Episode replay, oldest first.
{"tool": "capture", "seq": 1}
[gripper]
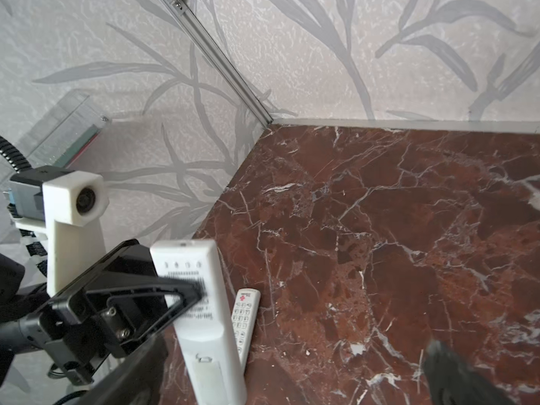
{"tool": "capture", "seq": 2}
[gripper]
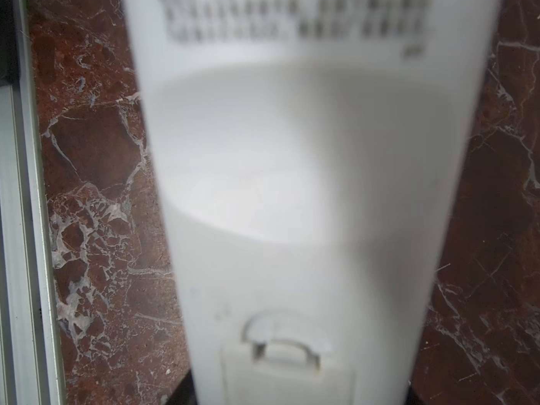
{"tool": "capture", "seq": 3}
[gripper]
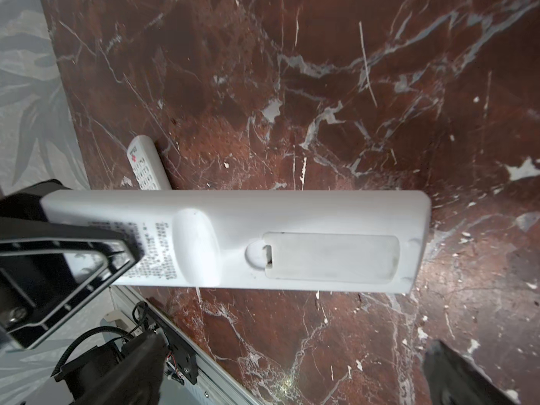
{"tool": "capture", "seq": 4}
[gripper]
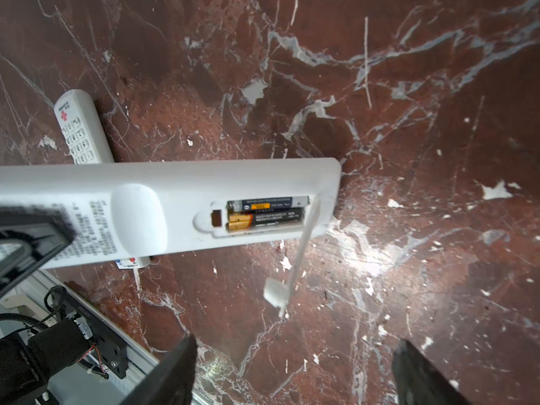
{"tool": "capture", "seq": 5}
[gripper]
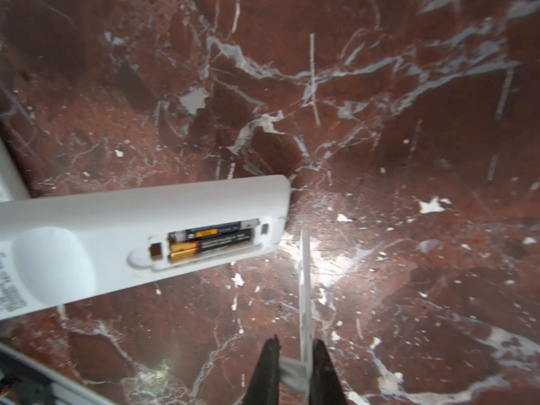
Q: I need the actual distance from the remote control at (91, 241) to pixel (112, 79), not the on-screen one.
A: 13.0 centimetres
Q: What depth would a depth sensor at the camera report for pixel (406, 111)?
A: 13.1 centimetres
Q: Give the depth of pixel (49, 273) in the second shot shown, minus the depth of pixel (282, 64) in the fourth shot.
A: 10.0 centimetres
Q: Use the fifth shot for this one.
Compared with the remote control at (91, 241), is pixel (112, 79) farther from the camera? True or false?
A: true
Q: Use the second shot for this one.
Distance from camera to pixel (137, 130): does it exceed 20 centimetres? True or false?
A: true
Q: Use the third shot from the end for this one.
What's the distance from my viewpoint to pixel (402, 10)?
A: 12.9 centimetres
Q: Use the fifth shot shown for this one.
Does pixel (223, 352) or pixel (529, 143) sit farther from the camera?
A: pixel (223, 352)
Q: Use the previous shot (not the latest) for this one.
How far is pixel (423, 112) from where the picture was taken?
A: 13.4 centimetres
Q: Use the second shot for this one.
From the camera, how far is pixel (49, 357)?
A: 26.1 centimetres
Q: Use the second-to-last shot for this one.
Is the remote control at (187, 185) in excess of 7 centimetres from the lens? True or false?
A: true
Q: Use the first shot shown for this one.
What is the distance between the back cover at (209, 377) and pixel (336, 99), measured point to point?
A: 56.8 centimetres
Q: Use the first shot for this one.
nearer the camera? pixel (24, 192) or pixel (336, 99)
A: pixel (24, 192)
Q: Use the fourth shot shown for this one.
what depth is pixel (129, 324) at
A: 38.4 centimetres
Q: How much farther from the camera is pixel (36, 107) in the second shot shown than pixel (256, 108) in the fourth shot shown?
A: 10.2 centimetres
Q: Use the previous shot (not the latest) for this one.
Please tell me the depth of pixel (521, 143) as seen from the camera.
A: 11.5 centimetres
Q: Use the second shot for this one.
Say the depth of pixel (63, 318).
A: 26.4 centimetres
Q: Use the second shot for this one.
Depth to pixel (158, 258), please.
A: 26.4 centimetres
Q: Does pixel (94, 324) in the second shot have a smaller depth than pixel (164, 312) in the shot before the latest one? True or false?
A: true
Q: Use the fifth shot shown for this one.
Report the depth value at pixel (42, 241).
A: 10.3 centimetres
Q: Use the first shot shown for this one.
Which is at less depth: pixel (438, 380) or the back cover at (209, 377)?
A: pixel (438, 380)
